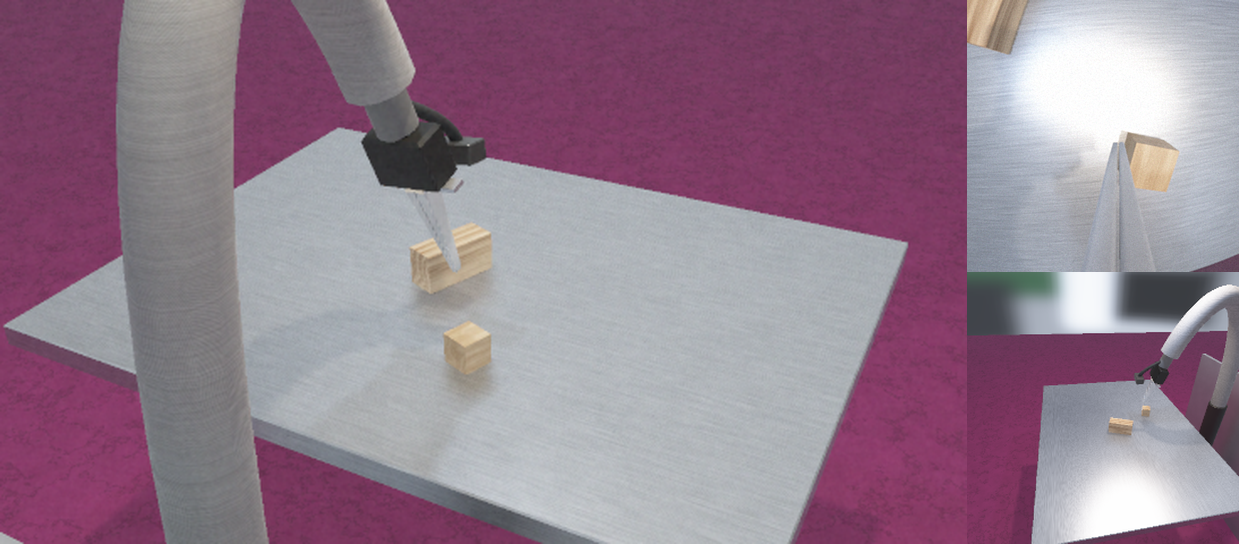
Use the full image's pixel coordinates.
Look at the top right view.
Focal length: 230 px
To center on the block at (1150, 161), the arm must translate right.
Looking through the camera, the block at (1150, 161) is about 174 millimeters away.
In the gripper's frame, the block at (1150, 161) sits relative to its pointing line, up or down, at 43 millimeters down.
